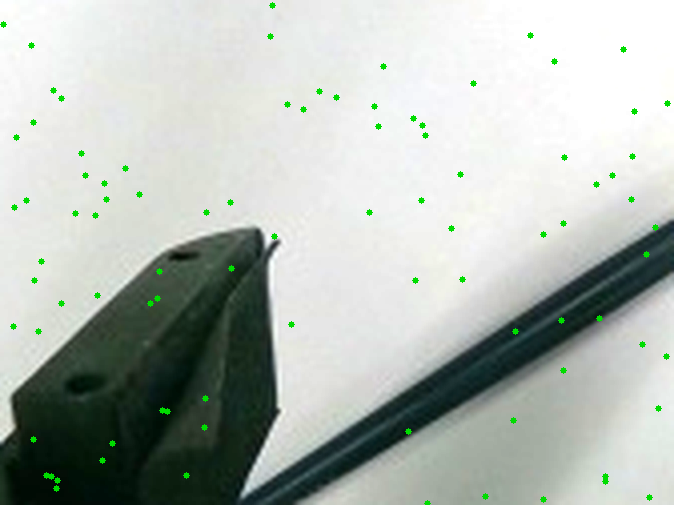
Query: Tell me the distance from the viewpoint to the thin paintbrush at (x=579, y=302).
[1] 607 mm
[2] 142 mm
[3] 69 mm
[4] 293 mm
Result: 2
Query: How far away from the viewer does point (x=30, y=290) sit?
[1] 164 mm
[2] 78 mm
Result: 1
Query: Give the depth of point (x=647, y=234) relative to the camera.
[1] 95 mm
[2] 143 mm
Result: 2
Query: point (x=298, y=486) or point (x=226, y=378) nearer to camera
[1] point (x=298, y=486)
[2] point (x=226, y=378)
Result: 2
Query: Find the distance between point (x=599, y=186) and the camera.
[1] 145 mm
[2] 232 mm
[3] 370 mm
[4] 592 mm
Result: 1
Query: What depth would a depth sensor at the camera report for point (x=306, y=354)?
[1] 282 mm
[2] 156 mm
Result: 2
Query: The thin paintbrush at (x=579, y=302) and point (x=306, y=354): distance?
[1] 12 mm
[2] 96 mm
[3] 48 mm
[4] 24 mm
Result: 3
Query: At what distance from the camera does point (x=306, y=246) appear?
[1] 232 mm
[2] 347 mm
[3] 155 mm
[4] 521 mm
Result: 3
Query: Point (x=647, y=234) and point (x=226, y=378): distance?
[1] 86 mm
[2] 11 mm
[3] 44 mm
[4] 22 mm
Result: 1
